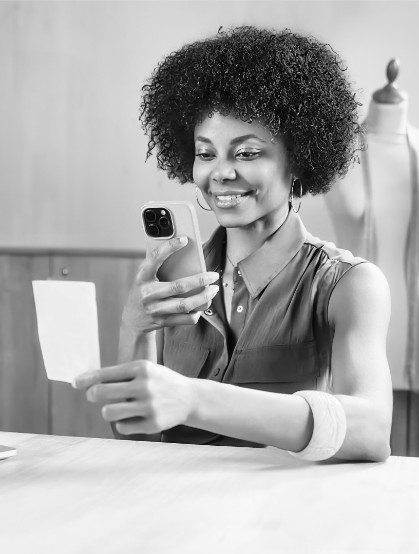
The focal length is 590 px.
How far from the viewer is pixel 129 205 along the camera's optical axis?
1744mm

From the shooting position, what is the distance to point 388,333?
58.4 inches

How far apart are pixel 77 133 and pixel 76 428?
898mm

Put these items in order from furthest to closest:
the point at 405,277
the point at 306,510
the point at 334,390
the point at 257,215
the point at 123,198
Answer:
the point at 123,198
the point at 405,277
the point at 257,215
the point at 334,390
the point at 306,510

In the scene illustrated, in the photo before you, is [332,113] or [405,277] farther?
[405,277]

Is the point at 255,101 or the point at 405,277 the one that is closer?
the point at 255,101

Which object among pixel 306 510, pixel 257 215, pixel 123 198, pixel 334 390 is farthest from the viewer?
pixel 123 198

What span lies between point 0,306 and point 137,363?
138cm

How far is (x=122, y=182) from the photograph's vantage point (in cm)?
175

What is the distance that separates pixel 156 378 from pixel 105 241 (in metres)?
1.23

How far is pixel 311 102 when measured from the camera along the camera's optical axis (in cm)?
104

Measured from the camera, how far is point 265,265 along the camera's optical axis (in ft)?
3.33

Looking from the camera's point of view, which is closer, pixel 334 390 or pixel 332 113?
pixel 334 390

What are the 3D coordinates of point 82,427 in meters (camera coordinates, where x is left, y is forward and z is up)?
(0.39, 1.80, -0.46)

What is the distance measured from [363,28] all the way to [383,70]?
13 cm

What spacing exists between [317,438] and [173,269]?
0.36 m

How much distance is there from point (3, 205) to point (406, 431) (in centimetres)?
135

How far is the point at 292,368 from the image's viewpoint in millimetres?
958

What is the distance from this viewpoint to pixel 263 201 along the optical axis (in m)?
1.00

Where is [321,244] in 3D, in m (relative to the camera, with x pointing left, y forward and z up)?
(-0.20, 1.03, 0.06)

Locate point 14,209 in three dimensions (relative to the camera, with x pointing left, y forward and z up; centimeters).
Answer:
(61, 182, 21)

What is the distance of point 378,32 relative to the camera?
60.6 inches

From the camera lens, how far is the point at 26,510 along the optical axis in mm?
544
